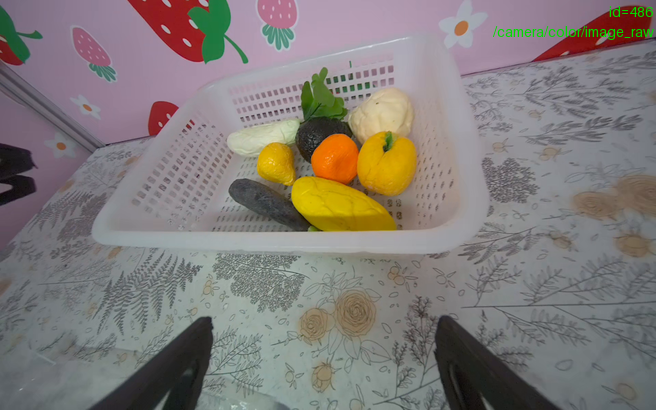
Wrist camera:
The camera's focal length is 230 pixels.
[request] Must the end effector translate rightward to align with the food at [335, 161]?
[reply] Yep
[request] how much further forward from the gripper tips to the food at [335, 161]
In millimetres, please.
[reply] The food at [335, 161] is 189 mm ahead.
